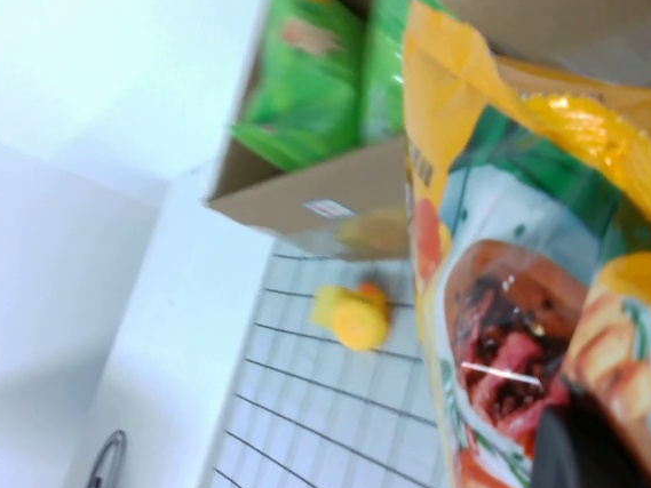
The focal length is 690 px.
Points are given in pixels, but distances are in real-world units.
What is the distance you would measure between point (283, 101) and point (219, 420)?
0.395 meters

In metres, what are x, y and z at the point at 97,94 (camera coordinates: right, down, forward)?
(-0.312, -0.205, 0.959)

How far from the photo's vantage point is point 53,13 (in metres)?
0.783

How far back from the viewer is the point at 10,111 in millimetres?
1088

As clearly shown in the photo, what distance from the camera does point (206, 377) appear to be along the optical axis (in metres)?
0.834

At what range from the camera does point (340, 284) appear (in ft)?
2.086

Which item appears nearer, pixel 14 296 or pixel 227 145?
pixel 227 145

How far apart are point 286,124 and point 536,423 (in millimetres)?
406

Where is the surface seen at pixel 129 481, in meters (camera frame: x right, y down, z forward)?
(-0.262, 0.319, 0.920)

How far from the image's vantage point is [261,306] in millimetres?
759

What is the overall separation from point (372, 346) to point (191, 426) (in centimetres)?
35.7

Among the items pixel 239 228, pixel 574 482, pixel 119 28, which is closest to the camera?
pixel 574 482

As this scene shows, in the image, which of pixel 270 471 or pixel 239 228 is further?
pixel 239 228

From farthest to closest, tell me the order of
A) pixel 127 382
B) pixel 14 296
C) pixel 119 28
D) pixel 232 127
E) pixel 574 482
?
pixel 14 296, pixel 127 382, pixel 119 28, pixel 232 127, pixel 574 482

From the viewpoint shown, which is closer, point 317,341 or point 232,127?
point 232,127

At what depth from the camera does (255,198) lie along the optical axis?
1.615 feet

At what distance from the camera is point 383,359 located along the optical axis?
54.0cm

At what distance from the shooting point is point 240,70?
81.2 cm

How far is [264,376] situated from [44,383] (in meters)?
0.782

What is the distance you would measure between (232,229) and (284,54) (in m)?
0.451

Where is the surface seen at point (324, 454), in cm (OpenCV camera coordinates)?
(-0.1, 17.2, 56.3)

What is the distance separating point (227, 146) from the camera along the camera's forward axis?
1.891ft

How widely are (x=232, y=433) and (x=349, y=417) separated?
0.207m
